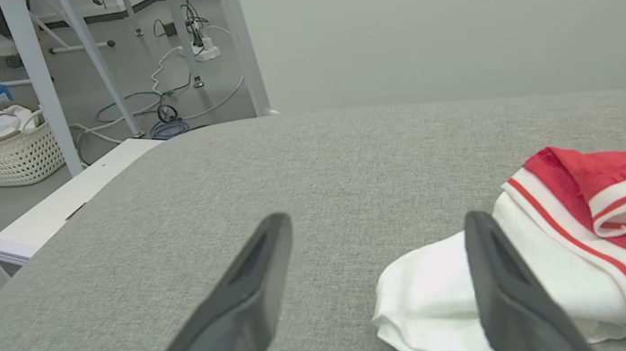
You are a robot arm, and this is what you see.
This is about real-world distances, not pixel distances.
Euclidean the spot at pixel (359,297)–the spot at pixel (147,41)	239.0 centimetres
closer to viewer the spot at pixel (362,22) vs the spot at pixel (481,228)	the spot at pixel (481,228)
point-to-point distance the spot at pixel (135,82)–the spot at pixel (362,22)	143.9 centimetres
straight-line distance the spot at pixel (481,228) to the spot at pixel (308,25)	59.0 centimetres
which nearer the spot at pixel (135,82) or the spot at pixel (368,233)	the spot at pixel (368,233)
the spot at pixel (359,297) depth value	21.9 centimetres
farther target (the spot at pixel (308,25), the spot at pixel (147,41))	the spot at pixel (147,41)
